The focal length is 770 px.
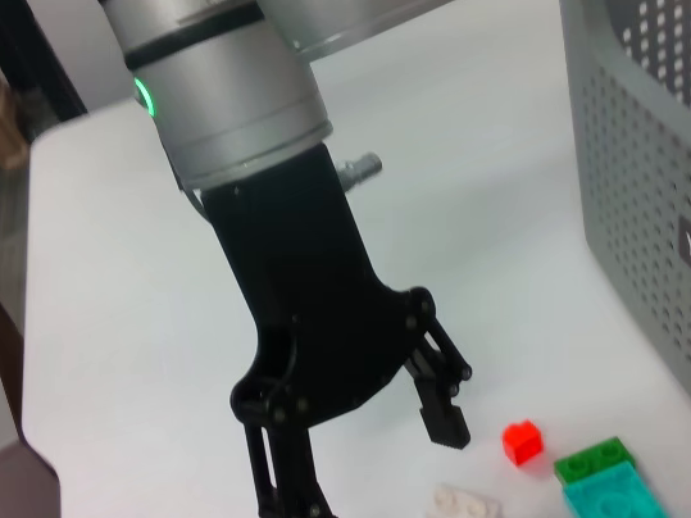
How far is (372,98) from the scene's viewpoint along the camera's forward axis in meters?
0.663

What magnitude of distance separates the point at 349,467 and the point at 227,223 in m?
0.193

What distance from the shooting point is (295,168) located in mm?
243

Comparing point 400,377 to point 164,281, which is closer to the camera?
point 400,377

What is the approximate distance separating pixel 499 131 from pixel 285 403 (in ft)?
1.225

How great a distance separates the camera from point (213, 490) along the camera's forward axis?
0.405 meters

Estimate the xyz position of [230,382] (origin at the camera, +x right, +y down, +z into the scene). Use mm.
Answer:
(-69, 74, 461)

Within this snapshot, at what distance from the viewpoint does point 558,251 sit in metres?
0.465

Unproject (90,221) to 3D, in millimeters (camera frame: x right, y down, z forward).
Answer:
(-211, -31, 644)

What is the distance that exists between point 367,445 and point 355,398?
141mm

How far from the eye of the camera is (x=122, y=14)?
0.765ft

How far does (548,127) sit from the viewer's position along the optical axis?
56.2cm

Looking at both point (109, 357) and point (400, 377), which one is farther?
point (109, 357)

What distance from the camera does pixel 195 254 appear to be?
567mm

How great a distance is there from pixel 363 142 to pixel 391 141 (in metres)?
0.024

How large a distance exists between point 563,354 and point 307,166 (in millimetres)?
221

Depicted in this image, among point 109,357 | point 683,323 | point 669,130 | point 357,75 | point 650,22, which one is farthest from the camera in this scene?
point 357,75

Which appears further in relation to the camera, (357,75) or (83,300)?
(357,75)

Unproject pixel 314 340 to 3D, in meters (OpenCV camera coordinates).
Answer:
(-0.010, 0.027, 0.257)

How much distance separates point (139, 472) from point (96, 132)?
431 mm

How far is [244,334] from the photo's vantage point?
0.489 meters

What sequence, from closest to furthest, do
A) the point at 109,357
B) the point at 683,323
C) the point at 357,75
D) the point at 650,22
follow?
the point at 683,323 → the point at 650,22 → the point at 109,357 → the point at 357,75

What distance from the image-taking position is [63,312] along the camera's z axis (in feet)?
1.839
